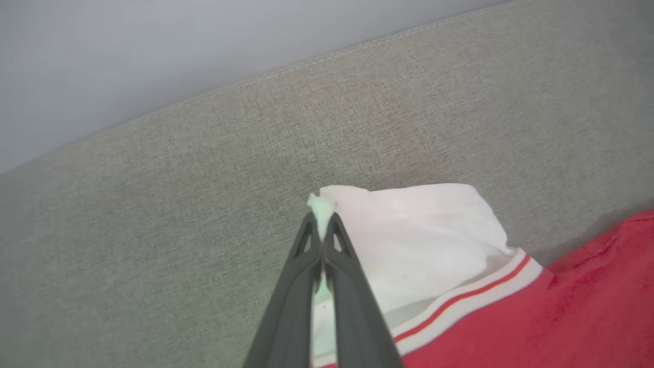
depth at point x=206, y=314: 145 mm.
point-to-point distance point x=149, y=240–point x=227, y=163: 66 mm.
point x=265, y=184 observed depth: 158 mm.
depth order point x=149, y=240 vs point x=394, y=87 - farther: Point x=394, y=87.
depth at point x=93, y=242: 148 mm.
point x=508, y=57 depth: 192 mm.
